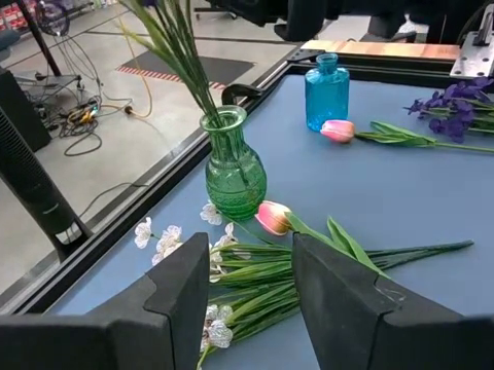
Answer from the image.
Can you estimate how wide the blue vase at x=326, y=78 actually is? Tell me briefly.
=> The real width of the blue vase at x=326, y=78 is roughly 2.4 inches.
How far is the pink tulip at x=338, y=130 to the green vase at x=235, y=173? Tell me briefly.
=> distance from the pink tulip at x=338, y=130 to the green vase at x=235, y=173 is roughly 7.7 inches
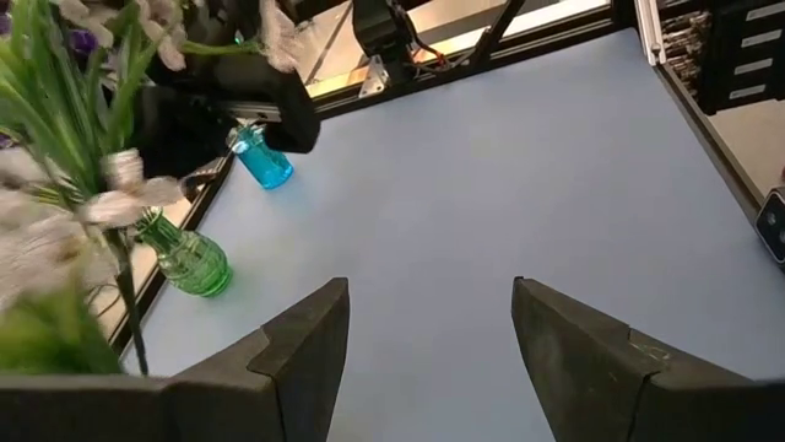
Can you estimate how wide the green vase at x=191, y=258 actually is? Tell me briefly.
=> The real width of the green vase at x=191, y=258 is roughly 2.7 inches.
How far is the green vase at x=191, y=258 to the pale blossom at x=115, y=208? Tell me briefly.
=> distance from the green vase at x=191, y=258 to the pale blossom at x=115, y=208 is roughly 13.0 inches
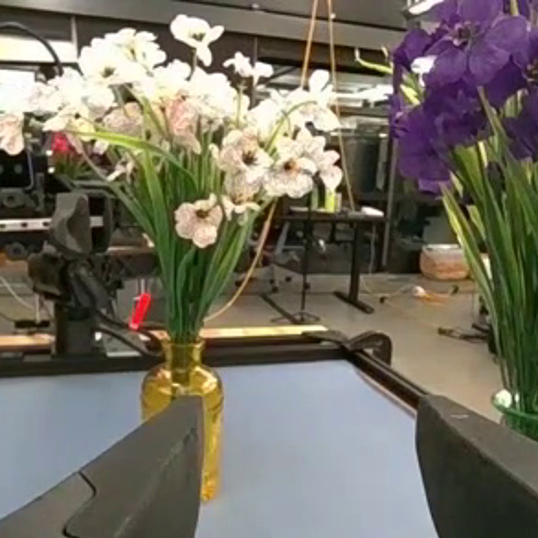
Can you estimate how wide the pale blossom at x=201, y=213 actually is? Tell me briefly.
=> The real width of the pale blossom at x=201, y=213 is roughly 1.1 inches.
